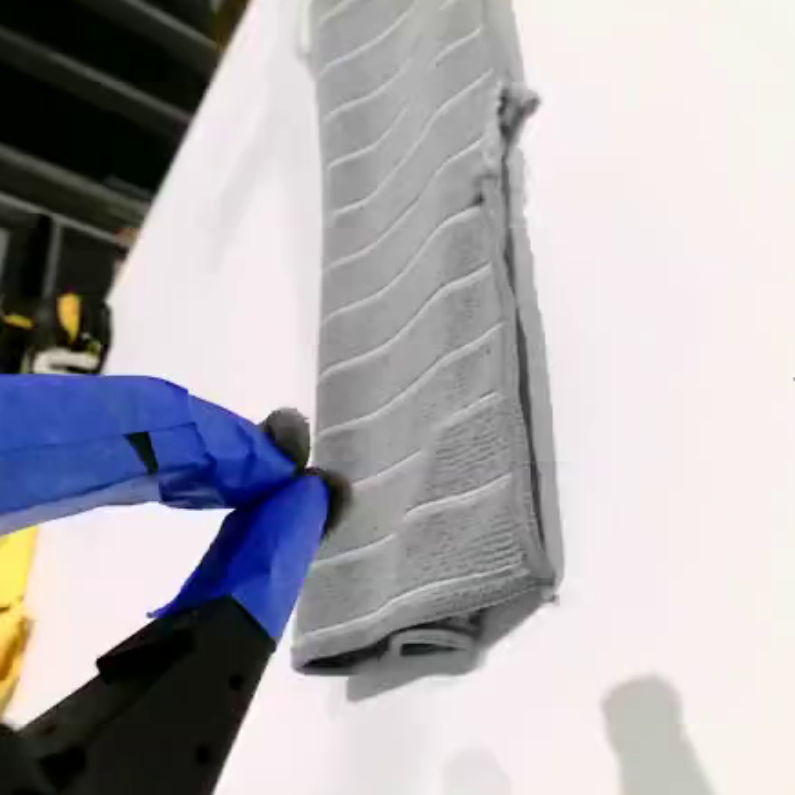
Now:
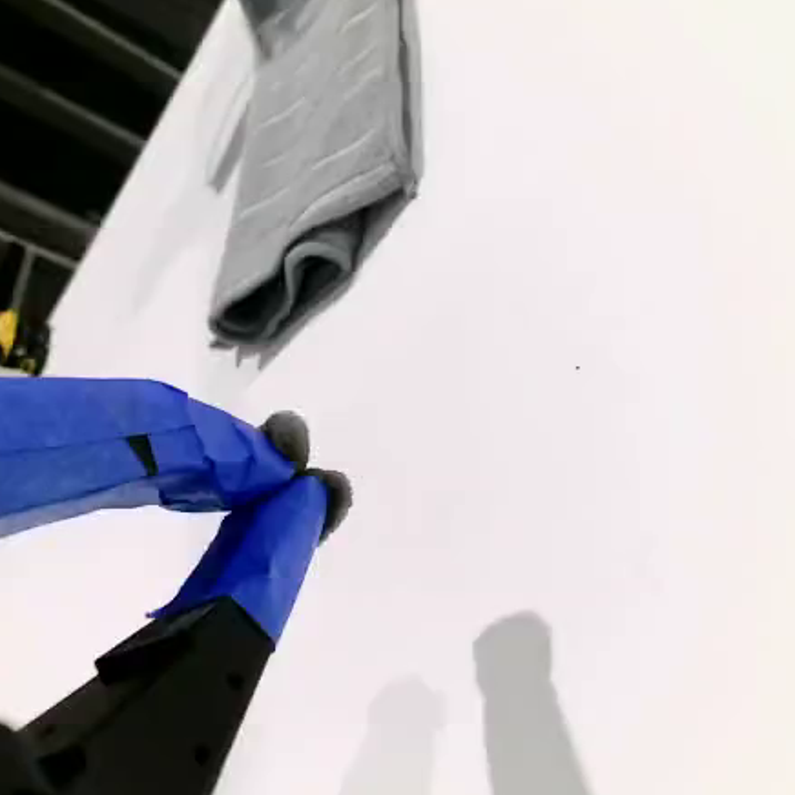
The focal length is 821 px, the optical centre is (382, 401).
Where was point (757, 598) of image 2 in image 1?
out of view
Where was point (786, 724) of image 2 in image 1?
out of view
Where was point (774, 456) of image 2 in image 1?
out of view
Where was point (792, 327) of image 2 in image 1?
out of view
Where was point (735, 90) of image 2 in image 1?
out of view
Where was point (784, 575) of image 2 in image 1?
out of view
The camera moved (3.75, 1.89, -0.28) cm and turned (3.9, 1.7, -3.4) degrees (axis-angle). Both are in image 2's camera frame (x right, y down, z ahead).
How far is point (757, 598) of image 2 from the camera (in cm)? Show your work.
In image 1: out of view, so can't triangulate
Estimated depth ≈ 12.2 cm
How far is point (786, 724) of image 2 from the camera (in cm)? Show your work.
In image 1: out of view, so can't triangulate
Estimated depth ≈ 11.2 cm
